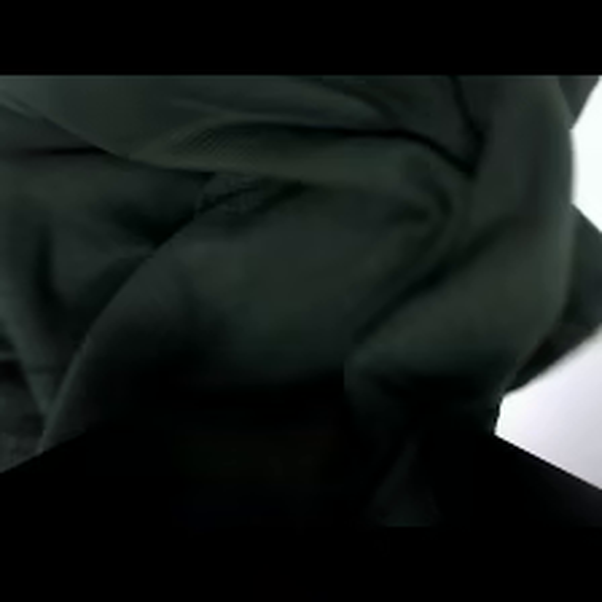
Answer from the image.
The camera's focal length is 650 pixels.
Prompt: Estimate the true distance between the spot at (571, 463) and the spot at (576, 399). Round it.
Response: 3 cm.

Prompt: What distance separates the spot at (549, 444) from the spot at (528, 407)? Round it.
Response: 2 cm.

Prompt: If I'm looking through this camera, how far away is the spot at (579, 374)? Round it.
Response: 26 cm.

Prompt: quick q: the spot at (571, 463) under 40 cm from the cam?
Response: Yes.

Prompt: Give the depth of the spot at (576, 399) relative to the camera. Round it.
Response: 26 cm.

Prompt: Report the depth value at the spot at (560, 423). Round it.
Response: 26 cm.

